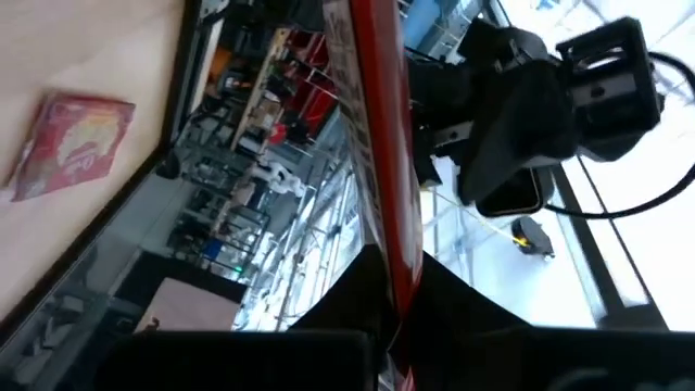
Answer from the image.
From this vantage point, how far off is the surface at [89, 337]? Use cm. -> 231.5 centimetres
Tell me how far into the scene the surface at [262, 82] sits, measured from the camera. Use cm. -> 304.1 centimetres
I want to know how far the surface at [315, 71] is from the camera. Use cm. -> 419.8 centimetres
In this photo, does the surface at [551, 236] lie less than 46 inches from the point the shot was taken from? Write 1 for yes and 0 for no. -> 0
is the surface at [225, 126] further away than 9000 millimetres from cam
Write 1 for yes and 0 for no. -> 0
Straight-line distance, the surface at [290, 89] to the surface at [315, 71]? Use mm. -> 816 millimetres
